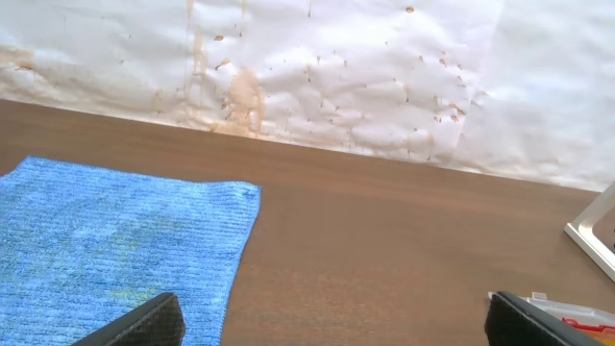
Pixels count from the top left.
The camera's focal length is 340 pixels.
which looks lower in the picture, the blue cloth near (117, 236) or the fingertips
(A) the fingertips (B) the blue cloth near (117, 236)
(A)
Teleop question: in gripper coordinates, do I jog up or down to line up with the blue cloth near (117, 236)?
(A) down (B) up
(A)
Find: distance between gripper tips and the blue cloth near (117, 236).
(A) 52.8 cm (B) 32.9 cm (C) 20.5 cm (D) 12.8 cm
(B)
